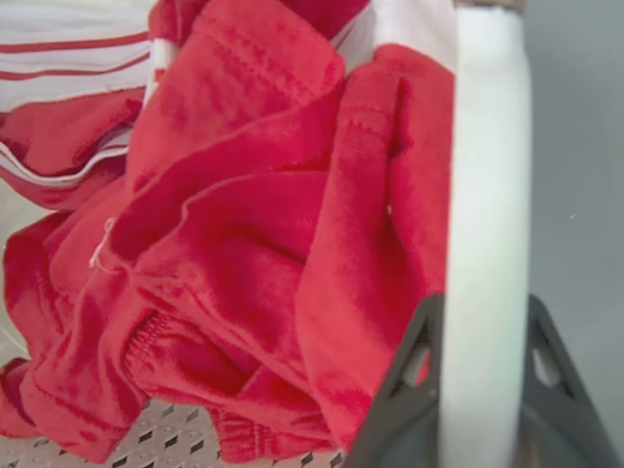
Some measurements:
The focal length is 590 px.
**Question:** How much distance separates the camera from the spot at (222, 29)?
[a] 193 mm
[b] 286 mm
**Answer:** [a] 193 mm

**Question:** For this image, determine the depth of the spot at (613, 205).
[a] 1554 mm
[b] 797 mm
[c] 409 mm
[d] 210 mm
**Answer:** [c] 409 mm

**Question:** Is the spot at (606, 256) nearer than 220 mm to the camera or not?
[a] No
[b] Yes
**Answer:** [a] No

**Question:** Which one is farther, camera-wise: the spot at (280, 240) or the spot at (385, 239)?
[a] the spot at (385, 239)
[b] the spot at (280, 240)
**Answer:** [b] the spot at (280, 240)

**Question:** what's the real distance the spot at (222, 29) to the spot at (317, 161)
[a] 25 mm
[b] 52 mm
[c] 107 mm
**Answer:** [b] 52 mm

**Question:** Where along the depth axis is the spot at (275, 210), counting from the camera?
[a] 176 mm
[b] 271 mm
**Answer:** [a] 176 mm

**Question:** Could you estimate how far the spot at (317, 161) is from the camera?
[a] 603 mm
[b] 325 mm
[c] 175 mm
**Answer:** [c] 175 mm

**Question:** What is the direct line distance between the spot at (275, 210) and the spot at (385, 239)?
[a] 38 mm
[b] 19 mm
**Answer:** [a] 38 mm

